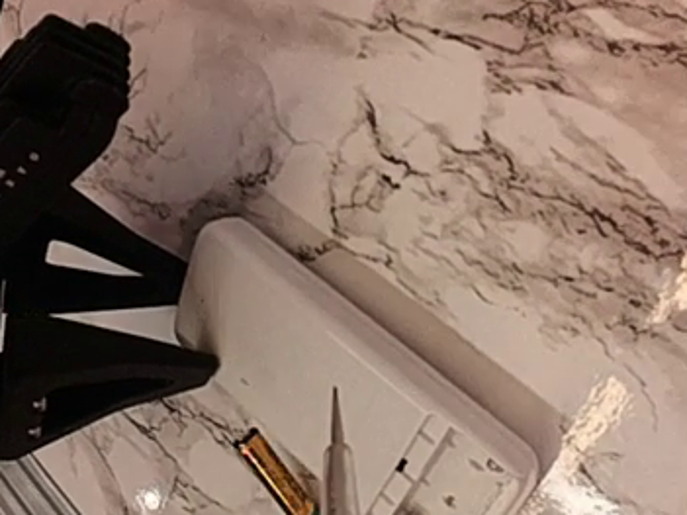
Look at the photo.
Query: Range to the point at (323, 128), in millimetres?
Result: 215 millimetres
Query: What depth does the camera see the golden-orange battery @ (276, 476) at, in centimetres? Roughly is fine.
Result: 23 centimetres
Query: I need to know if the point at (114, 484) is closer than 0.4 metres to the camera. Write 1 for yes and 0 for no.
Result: 1
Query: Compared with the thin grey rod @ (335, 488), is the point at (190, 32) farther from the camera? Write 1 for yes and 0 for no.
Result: 1
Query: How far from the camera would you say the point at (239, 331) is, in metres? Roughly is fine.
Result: 0.22 metres
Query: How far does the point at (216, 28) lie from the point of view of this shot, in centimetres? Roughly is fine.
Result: 24 centimetres
